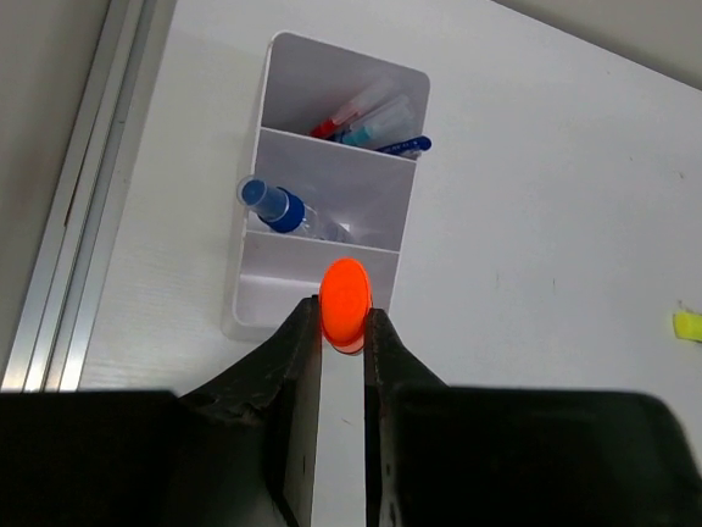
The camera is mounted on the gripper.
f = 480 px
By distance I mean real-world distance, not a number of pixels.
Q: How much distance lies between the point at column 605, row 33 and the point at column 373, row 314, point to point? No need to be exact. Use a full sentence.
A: The distance separating the point at column 605, row 33 and the point at column 373, row 314 is roughly 58 centimetres.
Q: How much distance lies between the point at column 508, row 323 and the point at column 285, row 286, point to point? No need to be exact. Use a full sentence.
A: The distance separating the point at column 508, row 323 and the point at column 285, row 286 is roughly 20 centimetres.
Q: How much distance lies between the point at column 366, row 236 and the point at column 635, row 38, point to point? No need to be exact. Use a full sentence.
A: The distance separating the point at column 366, row 236 and the point at column 635, row 38 is roughly 45 centimetres.
